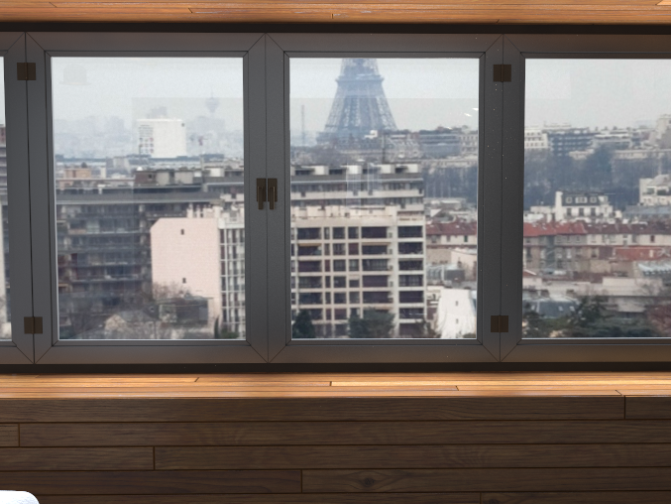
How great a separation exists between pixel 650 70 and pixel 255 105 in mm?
1623

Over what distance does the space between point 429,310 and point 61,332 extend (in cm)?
152

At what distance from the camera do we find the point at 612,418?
317cm

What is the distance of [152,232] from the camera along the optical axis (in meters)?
3.64

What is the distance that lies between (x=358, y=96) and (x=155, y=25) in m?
0.86

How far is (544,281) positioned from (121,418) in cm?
176

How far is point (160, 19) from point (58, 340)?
1.37 metres

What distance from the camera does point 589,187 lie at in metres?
3.59

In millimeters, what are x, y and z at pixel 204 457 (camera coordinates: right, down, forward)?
(-475, 748, 3208)

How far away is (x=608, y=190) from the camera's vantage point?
11.8 ft

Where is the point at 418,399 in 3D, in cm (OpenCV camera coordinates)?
(30, 54, 318)

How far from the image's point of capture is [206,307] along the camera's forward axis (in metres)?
3.65

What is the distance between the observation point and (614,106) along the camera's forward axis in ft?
11.7

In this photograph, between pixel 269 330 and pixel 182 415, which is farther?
pixel 269 330

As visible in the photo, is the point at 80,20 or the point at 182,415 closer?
the point at 182,415

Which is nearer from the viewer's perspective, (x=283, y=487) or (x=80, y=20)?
(x=283, y=487)

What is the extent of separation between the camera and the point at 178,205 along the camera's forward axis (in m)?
3.63

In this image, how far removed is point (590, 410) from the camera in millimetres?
3173

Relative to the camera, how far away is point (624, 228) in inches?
142

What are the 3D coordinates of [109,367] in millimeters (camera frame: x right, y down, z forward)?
(-931, 477, 3662)

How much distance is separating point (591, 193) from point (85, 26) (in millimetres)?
2163
